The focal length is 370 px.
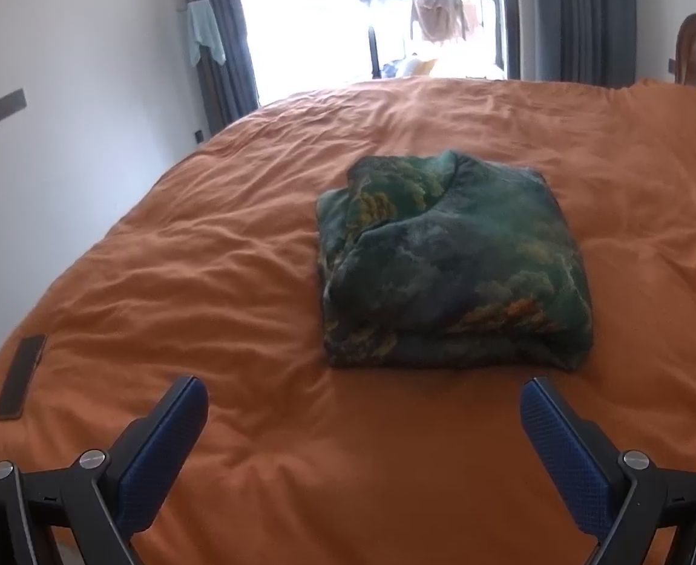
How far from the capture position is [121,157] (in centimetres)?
162.3

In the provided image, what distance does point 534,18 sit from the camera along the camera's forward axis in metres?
1.709

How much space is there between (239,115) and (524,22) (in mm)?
2075

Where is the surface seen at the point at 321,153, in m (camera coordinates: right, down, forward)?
(-0.060, -0.286, 0.797)

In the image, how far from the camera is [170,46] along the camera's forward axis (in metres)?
1.765

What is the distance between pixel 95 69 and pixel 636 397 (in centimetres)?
217.0

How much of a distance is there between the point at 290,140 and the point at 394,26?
215.3cm

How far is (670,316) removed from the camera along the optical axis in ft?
1.090

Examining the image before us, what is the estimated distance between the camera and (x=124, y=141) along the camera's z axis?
5.324 feet

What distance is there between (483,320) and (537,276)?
66 mm

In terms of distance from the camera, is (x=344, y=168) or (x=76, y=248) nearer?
(x=344, y=168)

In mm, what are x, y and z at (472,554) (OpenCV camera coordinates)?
(92, 207, 217)

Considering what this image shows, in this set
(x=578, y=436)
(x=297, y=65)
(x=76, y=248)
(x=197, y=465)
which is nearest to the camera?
(x=578, y=436)

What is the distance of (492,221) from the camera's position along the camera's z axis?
35.7 cm

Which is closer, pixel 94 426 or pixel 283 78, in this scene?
pixel 94 426

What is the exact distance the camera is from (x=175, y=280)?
513 millimetres

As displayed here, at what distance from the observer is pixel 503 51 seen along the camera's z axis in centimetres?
211.5

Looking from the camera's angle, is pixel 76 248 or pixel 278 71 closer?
pixel 76 248

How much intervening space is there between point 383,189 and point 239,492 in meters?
0.347

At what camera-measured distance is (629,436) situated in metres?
0.250

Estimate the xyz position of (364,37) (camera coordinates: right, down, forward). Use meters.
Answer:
(0.102, -1.739, 2.247)

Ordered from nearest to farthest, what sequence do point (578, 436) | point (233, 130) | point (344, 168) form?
point (578, 436), point (344, 168), point (233, 130)

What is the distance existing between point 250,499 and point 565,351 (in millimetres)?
328
